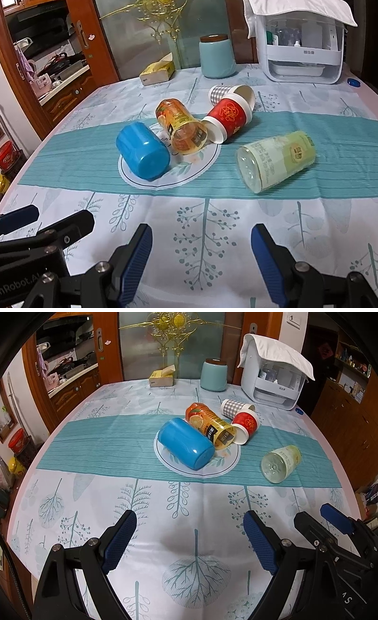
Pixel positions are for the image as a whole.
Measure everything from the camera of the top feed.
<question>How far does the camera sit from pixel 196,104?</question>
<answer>19.2 inches.</answer>
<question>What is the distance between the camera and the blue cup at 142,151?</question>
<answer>11.8 inches.</answer>
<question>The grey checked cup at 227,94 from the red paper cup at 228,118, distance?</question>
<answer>2.4 inches.</answer>
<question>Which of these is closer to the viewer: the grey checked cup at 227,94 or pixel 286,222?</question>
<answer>Pixel 286,222.</answer>
